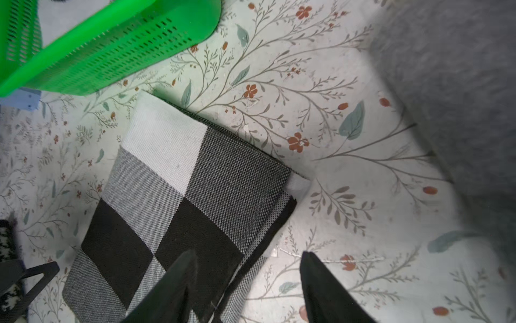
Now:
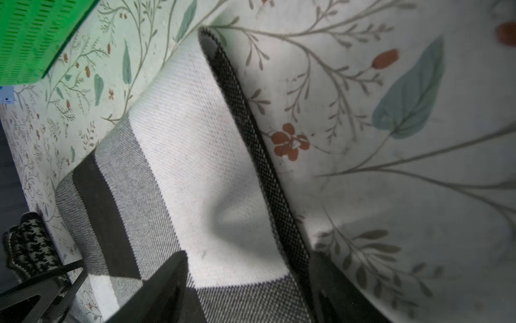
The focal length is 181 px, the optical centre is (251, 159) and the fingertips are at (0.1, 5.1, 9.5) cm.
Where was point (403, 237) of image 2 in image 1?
[355, 188]
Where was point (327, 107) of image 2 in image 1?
[318, 125]
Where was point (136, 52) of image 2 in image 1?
[198, 87]
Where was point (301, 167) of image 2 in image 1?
[304, 155]
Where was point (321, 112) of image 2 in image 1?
[315, 127]
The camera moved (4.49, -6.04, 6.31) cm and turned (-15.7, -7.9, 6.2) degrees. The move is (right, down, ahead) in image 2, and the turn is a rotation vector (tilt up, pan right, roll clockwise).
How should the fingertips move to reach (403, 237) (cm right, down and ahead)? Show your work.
Match in image 1: (355, 188)
Lens distortion: small
Corrected for the turn = (355, 188) rotated by (15.7, 7.9, -6.2) degrees = (392, 124)
Parallax in y = 124 - 237 = -113 px
Pixels from centre = 124 - 159 = -35 px
Depth = (focal length * move down - pixels from centre * move ahead) / parallax = (181 * (-6.04) - (-35) * 6.31) / (-113) = (-1093.24 - (-220.85)) / (-113) = -872.39 / (-113) = 7.7 cm
Right of the camera: about 6.5 cm
Down from the camera: about 3.1 cm
Offset = (right, down, depth) - fingertips = (6.5, 3.1, 7.7) - (0.1, 5.1, 9.5) = (6.4, -2.0, -1.8) cm
Between the fingers? no
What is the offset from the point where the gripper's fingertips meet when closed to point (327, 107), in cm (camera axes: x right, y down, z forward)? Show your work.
Match in image 1: (318, 125)
Lens distortion: small
Corrected for the turn = (318, 125) rotated by (15.7, 7.9, -6.2) degrees = (350, 55)
Parallax in y = 55 - 107 = -52 px
Pixels from centre = 55 - 159 = -104 px
Depth = (focal length * move down - pixels from centre * move ahead) / parallax = (181 * (-6.04) - (-104) * 6.31) / (-52) = (-1093.24 - (-656.24)) / (-52) = -437 / (-52) = 8.4 cm
Right of the camera: about 3.5 cm
Down from the camera: about -2.2 cm
Offset = (right, down, depth) - fingertips = (3.5, -2.2, 8.4) - (0.1, 5.1, 9.5) = (3.4, -7.3, -1.1) cm
Between the fingers? no
